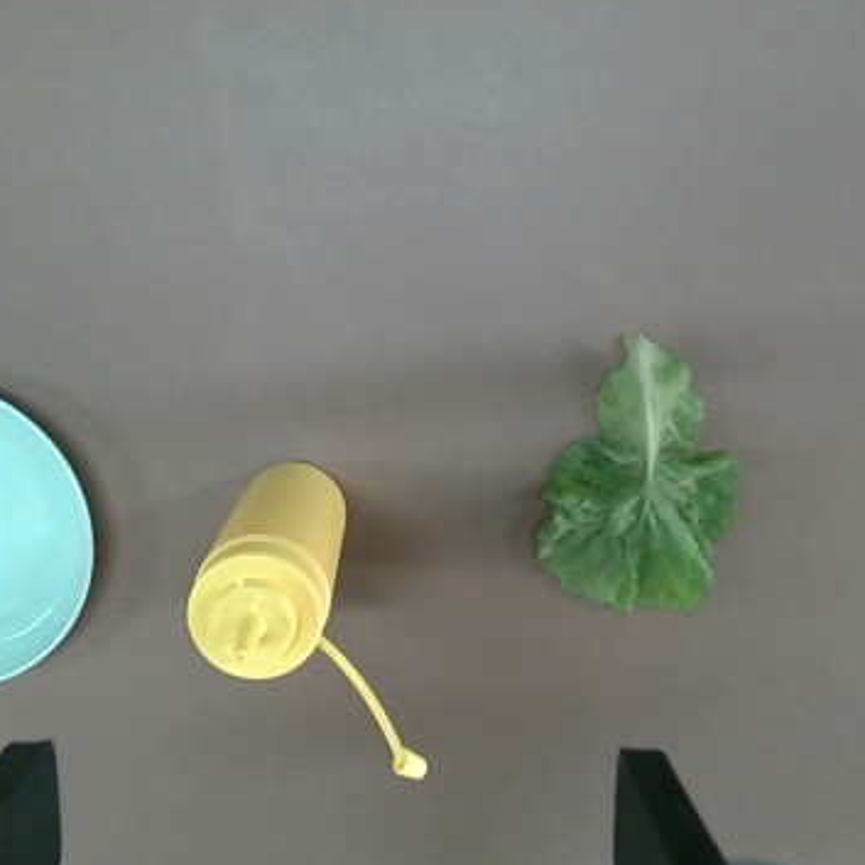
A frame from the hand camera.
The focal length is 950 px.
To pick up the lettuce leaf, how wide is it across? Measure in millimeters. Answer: 109 mm
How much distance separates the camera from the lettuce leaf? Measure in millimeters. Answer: 562 mm
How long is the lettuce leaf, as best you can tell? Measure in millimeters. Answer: 158 mm
